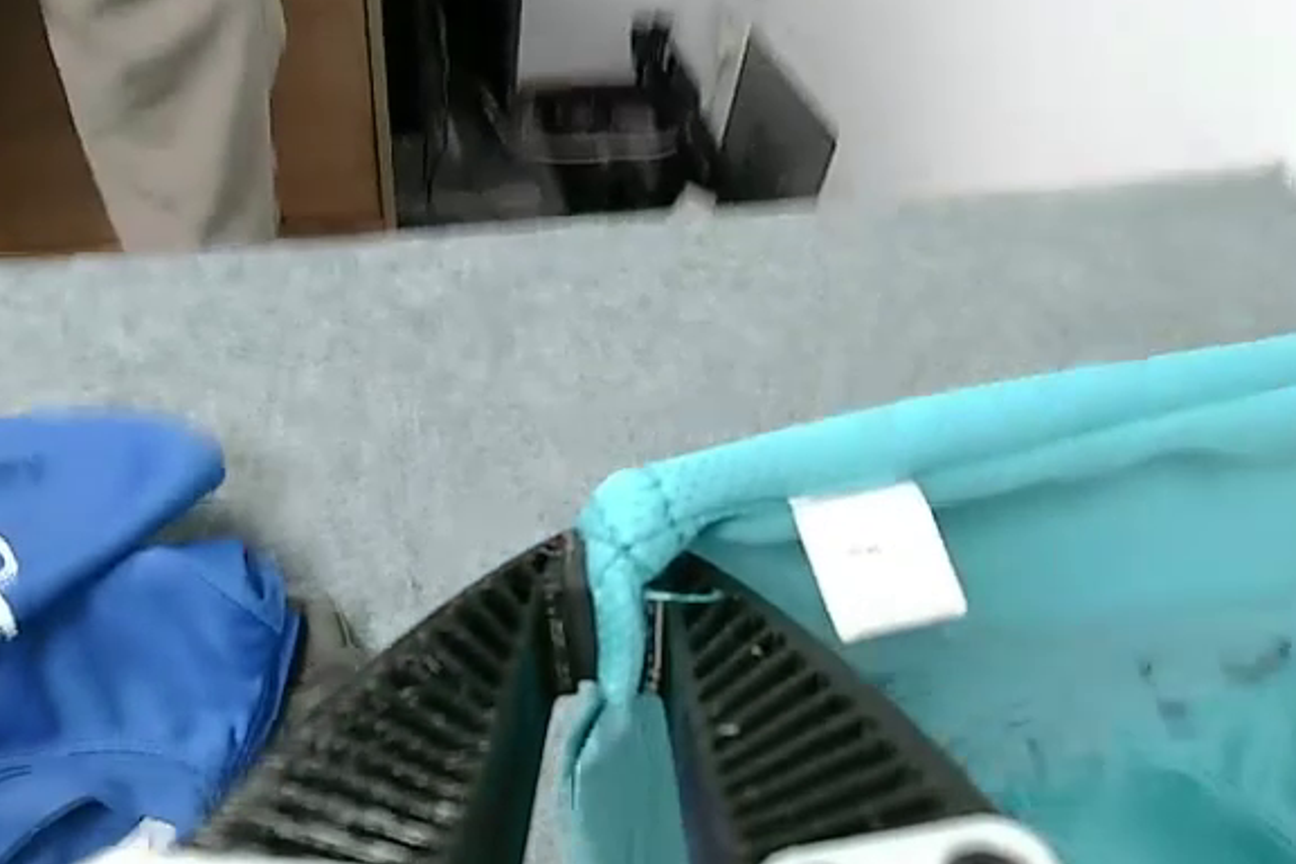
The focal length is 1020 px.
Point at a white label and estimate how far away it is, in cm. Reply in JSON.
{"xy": [876, 561], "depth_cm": 12.8}
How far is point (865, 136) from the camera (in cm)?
124.3
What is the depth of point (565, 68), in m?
1.68
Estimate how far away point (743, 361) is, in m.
0.57
